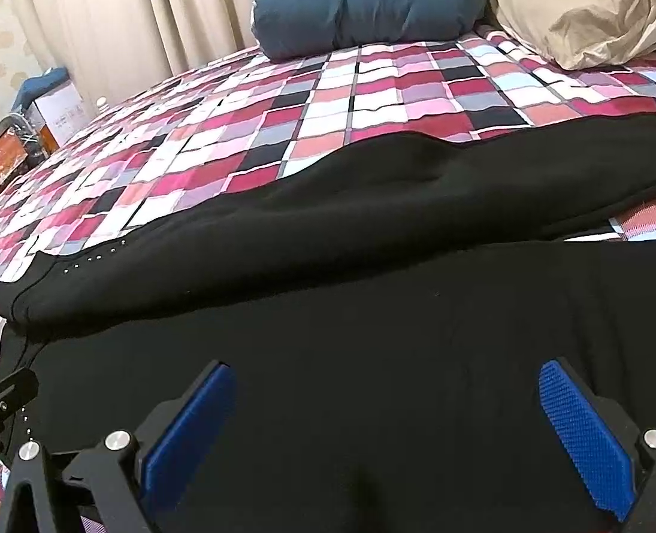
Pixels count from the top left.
**Report the depth value at the beige pillow at (603, 9). Use centimetres. A rough figure will do. Tell me briefly.**
The beige pillow at (603, 9) sits about 34cm away.

**Tell me how far it is between the beige pillow at (603, 9) and pixel (373, 200). Use centimetres. A rough figure will do. Tell me briefly.**
Around 53cm.

**Where along the depth axis is pixel (438, 266), counting from the camera? Use centimetres. A rough figure will do. Tell me briefly.**
It's roughly 21cm from the lens.

